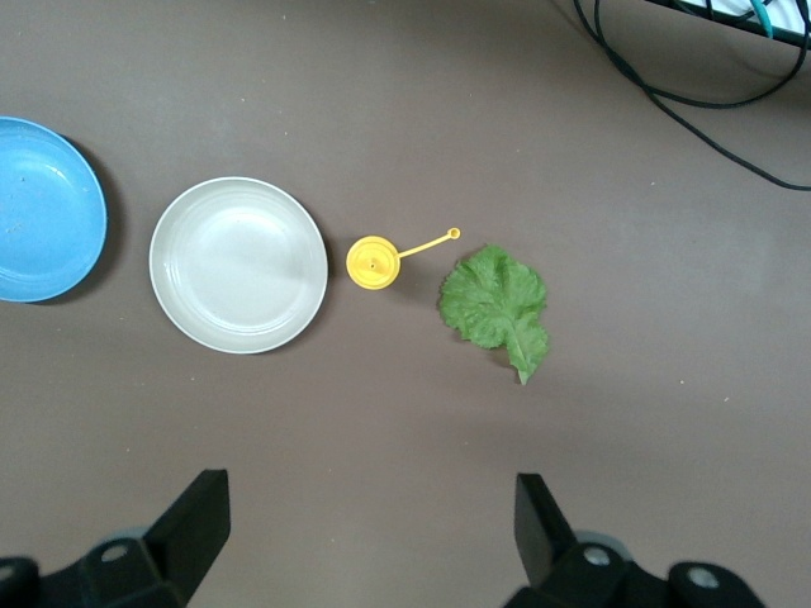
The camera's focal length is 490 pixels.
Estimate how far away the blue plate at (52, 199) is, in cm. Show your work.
Real size ≈ 18.0 cm
Opposite edges: (53, 132), (53, 297)
Size in the image = 297 - 132 = 165 px
Depth = focal length × real size / size in the image = 490 × 18.0 / 165 = 53.5 cm
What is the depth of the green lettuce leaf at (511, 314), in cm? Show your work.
Real size ≈ 14.6 cm
Opposite edges: (453, 269), (548, 343)
Size in the image = √((548 - 453)² + (343 - 269)²) = 120 px
Depth = focal length × real size / size in the image = 490 × 14.6 / 120 = 59.6 cm
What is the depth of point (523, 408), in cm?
61.3
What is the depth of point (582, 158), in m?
0.57
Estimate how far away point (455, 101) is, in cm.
55.6
